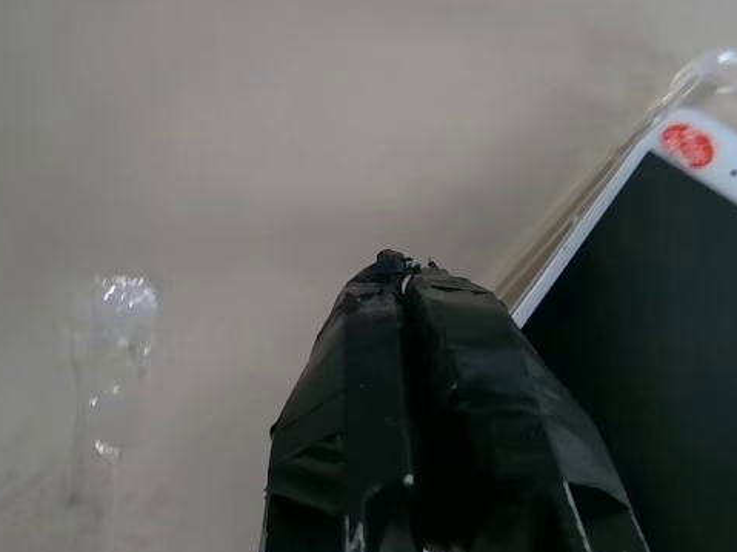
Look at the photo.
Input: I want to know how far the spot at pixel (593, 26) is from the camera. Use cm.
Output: 15 centimetres.
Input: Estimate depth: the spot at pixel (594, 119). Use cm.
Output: 14 centimetres.
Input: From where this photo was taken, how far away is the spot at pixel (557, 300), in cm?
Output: 13 centimetres.
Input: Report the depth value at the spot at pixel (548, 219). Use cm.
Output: 13 centimetres.
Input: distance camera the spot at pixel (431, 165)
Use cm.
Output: 13 centimetres.
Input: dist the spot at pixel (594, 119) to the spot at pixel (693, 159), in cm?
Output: 2 centimetres.
